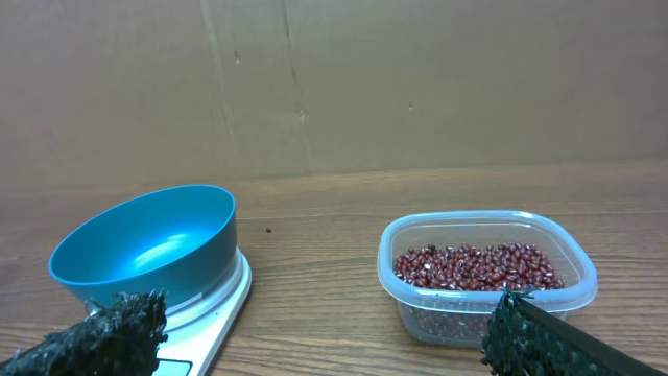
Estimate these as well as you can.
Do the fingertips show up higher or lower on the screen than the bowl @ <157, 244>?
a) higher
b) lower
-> b)
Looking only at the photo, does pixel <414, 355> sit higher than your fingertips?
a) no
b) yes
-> a)
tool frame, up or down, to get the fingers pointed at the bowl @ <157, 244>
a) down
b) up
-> a)
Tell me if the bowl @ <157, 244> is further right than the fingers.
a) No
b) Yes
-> a)
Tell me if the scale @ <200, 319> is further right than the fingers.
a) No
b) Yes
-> a)
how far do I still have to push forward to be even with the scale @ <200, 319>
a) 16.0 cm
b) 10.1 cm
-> a)
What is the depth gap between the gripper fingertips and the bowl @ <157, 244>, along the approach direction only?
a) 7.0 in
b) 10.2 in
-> b)
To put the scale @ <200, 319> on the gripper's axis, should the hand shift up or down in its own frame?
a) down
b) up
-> a)
